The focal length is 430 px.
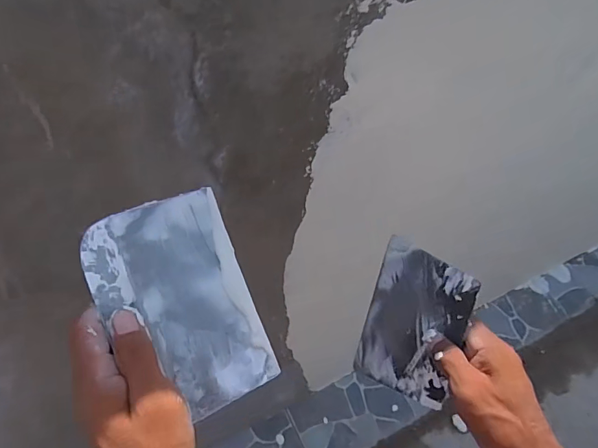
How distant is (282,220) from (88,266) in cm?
28.1

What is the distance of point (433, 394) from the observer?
0.37m

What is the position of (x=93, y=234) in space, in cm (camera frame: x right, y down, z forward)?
(-13.3, 0.7, 27.7)

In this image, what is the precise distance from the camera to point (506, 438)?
0.30 m

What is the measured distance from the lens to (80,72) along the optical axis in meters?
0.32

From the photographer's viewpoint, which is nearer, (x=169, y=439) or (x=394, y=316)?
(x=169, y=439)

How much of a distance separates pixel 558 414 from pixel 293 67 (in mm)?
846

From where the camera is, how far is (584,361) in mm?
904

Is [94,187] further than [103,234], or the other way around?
[94,187]

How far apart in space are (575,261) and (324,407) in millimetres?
769

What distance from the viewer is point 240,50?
0.37 meters

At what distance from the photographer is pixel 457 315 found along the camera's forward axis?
0.36 meters

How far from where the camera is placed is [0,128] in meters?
0.32

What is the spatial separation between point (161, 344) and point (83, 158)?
0.610ft

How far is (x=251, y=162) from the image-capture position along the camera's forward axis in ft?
1.48

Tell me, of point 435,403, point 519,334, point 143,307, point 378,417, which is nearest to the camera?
point 143,307

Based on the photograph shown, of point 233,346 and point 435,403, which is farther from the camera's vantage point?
point 435,403

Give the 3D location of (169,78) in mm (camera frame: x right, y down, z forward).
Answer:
(-108, -121, 356)

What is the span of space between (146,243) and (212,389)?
0.353 ft

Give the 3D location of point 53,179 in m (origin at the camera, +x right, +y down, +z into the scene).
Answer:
(-0.210, -0.038, 0.366)

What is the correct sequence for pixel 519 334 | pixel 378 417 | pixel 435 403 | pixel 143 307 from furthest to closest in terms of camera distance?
1. pixel 519 334
2. pixel 378 417
3. pixel 435 403
4. pixel 143 307

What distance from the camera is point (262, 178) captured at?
1.548 feet

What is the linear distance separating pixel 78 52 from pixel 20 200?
139 millimetres
